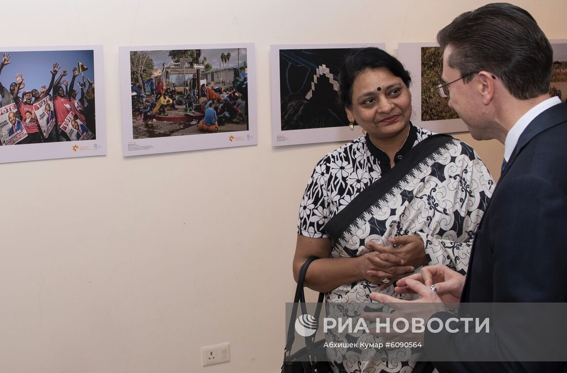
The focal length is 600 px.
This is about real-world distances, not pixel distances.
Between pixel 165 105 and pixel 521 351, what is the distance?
260cm

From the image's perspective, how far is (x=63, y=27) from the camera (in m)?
3.18

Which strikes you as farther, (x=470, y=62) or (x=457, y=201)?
(x=457, y=201)

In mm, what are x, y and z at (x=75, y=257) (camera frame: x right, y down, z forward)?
(-1146, 393, 3343)

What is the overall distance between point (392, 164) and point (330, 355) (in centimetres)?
76

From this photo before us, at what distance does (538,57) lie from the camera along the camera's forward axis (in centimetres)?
140

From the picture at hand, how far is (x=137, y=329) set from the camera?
11.5 ft

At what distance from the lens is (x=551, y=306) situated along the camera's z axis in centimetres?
121

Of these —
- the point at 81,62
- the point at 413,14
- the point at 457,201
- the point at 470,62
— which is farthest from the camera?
the point at 413,14

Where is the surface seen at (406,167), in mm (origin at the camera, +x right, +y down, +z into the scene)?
(456, -69, 2238)

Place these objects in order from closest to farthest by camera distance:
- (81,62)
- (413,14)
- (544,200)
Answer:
(544,200), (81,62), (413,14)

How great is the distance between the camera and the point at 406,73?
2.43 metres

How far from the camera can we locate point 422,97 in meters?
4.00

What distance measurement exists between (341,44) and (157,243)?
5.44 feet

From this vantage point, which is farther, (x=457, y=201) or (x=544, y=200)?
(x=457, y=201)

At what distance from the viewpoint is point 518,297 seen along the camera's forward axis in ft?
4.00

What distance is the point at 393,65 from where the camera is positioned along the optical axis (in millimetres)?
2366

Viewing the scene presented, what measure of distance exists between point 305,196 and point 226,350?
67.8 inches

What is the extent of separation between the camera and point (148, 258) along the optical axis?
350cm

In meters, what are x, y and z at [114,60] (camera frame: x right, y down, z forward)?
(-0.92, -0.69, 3.31)

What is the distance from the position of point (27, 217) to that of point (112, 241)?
47 centimetres

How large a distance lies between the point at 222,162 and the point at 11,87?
3.95 ft

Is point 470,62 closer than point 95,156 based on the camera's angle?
Yes
